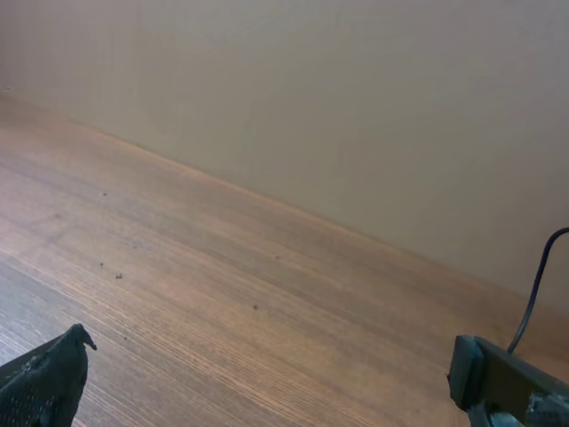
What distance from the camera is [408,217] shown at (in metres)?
0.60

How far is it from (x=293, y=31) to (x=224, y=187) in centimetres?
27.2

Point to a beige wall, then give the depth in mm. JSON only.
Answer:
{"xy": [373, 108], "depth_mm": 574}

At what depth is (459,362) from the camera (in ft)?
0.32

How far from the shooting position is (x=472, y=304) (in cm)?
51.8

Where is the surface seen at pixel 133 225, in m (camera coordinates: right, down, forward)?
(-0.193, 0.016, 0.485)

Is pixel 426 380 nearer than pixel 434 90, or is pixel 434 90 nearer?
pixel 426 380

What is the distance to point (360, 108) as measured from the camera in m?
0.58

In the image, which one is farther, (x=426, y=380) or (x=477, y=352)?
(x=426, y=380)

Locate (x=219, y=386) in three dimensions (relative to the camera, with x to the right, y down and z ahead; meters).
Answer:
(-0.052, 0.138, 0.305)

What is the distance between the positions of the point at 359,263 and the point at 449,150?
20.9 cm

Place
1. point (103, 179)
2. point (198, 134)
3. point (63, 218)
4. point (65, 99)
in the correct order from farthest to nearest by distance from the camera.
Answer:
point (65, 99)
point (198, 134)
point (103, 179)
point (63, 218)

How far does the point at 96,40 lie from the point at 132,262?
0.51m

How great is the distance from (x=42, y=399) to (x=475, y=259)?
614 millimetres

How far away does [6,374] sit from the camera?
6.9 cm

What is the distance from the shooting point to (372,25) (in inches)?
21.27

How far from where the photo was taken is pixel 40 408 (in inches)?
3.02

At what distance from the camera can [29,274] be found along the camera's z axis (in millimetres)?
360
